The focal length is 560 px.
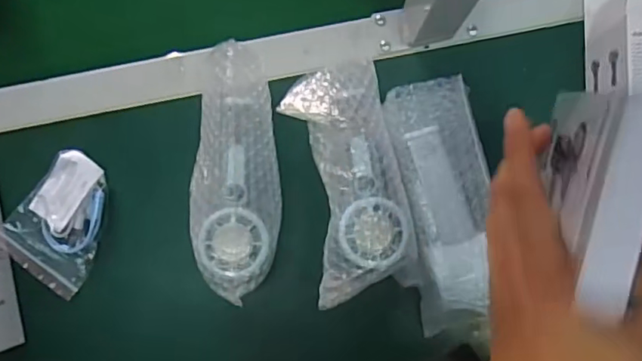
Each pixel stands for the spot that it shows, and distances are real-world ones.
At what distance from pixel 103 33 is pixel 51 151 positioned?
0.17 meters

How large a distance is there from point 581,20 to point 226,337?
0.46 meters

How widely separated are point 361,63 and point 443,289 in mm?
206

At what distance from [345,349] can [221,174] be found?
27.6 cm

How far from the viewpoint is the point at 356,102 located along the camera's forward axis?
0.45m

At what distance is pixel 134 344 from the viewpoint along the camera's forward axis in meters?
0.53

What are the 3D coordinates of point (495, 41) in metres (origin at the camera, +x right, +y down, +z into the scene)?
(0.161, -0.128, 0.512)

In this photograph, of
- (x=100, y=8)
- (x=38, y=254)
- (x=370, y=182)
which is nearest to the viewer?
(x=370, y=182)

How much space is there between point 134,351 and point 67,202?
15.5 centimetres

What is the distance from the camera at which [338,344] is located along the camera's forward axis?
1.998ft

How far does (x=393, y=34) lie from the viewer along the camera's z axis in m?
0.52

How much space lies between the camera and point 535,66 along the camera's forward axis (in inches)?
19.79

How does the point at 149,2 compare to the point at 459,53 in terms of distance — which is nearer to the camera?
the point at 459,53

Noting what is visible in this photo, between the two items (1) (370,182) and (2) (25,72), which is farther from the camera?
(2) (25,72)

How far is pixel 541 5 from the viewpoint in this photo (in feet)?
1.66

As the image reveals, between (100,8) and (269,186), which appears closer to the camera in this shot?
(269,186)

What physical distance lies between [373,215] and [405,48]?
0.569 ft

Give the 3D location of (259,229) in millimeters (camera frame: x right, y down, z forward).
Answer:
(-50, 40, 452)

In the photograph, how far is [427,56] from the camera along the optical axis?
0.52 metres

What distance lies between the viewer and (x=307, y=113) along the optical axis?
1.462 feet

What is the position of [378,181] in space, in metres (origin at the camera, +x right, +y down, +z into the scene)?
(0.046, 0.001, 0.442)

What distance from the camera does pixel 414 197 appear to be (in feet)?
1.50

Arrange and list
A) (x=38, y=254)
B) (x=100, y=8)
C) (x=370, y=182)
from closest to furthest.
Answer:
(x=370, y=182), (x=38, y=254), (x=100, y=8)
